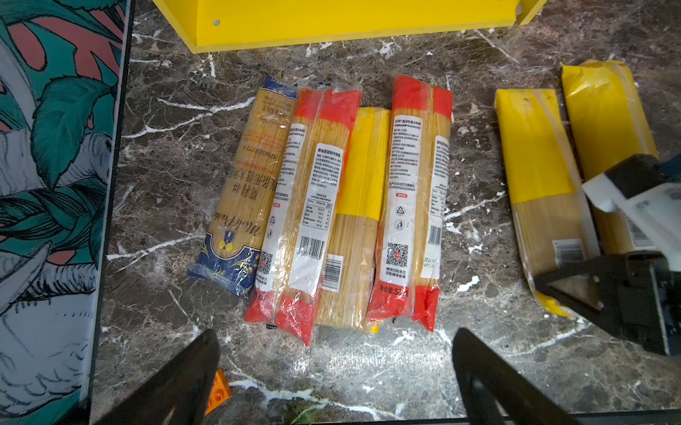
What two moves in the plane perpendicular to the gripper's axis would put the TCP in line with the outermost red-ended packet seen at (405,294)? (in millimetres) 77 right, then 109 down
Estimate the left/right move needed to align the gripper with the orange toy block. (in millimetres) 132 left
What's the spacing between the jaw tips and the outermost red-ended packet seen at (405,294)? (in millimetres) 184
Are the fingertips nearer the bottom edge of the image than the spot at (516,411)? no
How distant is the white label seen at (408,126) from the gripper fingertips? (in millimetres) 259
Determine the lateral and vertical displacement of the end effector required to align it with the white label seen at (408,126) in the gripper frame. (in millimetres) 90 right, then 38 up
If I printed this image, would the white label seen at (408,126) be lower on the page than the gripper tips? no
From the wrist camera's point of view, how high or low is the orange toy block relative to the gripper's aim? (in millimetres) 220 down
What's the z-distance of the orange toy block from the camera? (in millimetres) 278
